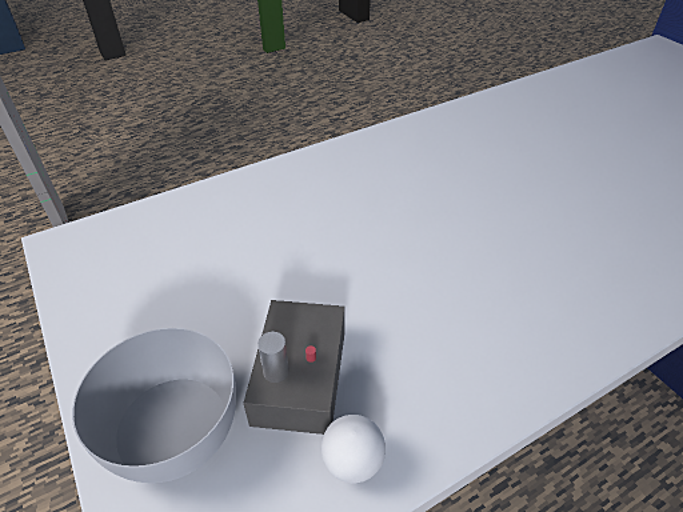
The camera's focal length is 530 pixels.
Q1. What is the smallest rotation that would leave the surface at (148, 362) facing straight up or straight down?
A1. 75°

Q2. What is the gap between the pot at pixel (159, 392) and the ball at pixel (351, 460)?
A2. 82 millimetres

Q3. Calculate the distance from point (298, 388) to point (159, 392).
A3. 149 millimetres

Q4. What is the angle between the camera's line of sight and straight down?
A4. 45°

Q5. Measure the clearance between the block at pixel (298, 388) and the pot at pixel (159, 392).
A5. 7 millimetres

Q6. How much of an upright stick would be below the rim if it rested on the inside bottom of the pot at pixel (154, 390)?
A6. 64 millimetres

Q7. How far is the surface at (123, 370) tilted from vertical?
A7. 11°

